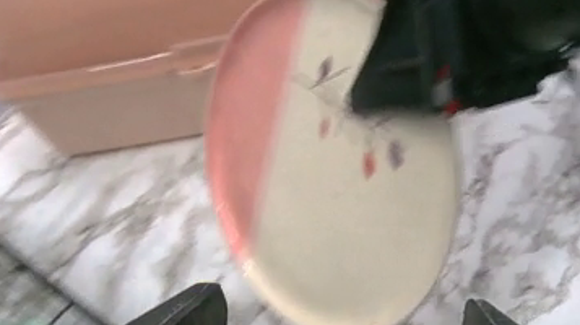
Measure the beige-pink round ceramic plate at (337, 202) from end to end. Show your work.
Physical span ≈ 21.1 cm
Endpoints: (244, 16), (410, 313)
Span in pixels = √((410 - 244)² + (313 - 16)²) = 340 px
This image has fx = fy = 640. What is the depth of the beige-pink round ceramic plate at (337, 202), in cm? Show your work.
Distance from the camera = focal length · physical span / span in pixels = 640 · 21.1 / 340 = 39.7 cm
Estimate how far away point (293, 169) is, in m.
0.414
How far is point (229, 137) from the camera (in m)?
0.451
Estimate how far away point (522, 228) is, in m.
0.557
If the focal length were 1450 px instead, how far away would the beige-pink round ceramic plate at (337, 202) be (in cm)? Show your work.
Distance from the camera = focal length · physical span / span in pixels = 1450 · 21.1 / 340 = 90.0 cm
